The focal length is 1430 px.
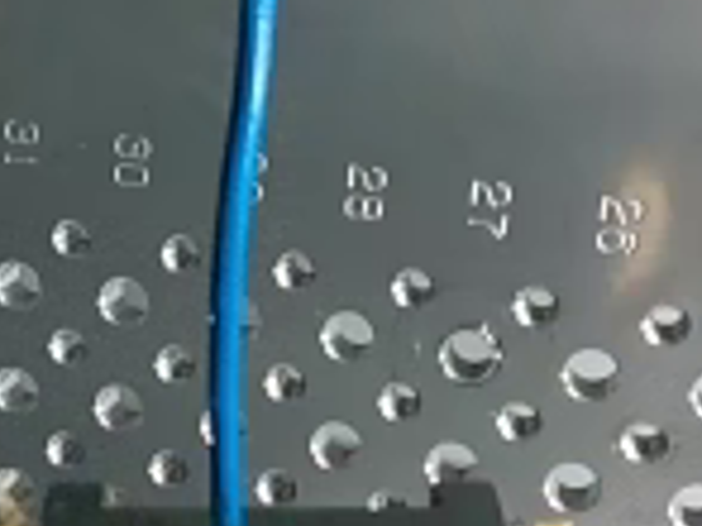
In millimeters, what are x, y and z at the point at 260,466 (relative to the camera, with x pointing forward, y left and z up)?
(251, 16, -36)

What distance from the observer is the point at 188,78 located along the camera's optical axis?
23.5 cm

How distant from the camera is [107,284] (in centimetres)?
24.7

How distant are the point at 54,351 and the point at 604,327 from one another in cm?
9.6

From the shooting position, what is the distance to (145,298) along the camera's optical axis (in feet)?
0.809

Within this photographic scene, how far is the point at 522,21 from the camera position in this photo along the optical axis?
22.3 cm

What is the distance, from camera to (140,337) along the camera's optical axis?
9.79 inches

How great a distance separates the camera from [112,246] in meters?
0.245

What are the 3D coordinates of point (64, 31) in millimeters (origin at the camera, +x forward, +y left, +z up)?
(237, 47, 38)

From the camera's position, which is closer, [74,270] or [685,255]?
[685,255]

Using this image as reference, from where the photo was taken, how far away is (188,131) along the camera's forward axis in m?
0.238

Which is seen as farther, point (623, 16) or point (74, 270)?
point (74, 270)

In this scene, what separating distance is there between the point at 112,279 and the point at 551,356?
7.6cm

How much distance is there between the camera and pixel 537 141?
0.746 feet

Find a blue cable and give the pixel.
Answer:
(250, 121)
